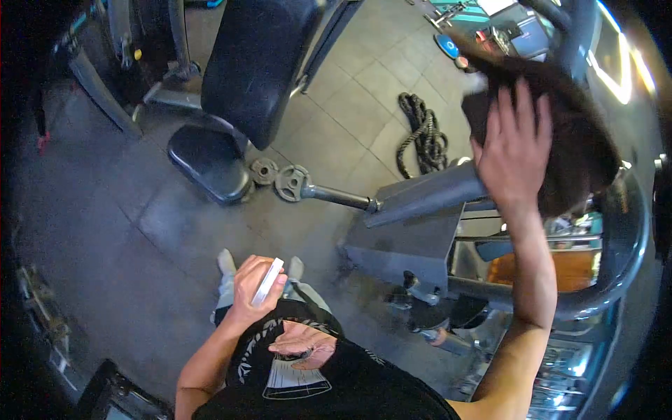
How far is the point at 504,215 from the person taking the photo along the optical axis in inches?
8.22

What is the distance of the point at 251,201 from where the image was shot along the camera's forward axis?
47.59 inches

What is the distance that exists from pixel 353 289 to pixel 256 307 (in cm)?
113.8

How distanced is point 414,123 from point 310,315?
5.940 feet

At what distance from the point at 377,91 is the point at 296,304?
1773mm

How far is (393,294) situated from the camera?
1.070 metres

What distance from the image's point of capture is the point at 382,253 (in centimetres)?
111.2

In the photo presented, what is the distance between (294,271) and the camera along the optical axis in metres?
1.261

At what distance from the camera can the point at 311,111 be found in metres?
1.486

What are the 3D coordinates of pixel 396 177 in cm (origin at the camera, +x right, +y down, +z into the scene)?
(45.1, -25.7, 167.5)

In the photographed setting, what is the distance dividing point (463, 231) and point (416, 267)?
105.2cm

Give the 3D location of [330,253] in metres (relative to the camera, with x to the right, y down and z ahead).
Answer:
(-0.062, 0.293, 1.420)

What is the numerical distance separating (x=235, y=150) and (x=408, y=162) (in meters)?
1.432

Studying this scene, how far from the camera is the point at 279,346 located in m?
0.288

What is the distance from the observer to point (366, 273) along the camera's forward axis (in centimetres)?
129.3

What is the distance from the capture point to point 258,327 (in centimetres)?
35.6

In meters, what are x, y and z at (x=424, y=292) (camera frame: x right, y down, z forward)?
(0.374, 0.365, 0.852)
